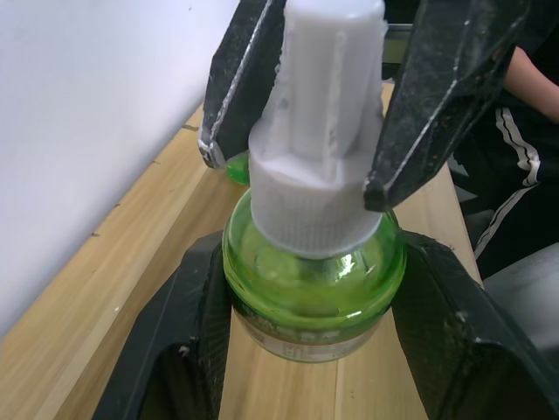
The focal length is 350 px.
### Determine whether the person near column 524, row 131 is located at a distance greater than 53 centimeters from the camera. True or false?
True.

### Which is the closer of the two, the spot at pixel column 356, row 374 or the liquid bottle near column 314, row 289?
The liquid bottle near column 314, row 289 is in front.

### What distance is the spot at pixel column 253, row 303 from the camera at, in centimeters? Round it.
About 7 centimeters.

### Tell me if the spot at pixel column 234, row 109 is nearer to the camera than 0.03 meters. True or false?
False.

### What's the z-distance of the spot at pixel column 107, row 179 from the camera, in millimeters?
Looks like 278 millimeters.

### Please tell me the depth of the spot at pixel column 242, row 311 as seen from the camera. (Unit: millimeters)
The spot at pixel column 242, row 311 sits about 73 millimeters away.

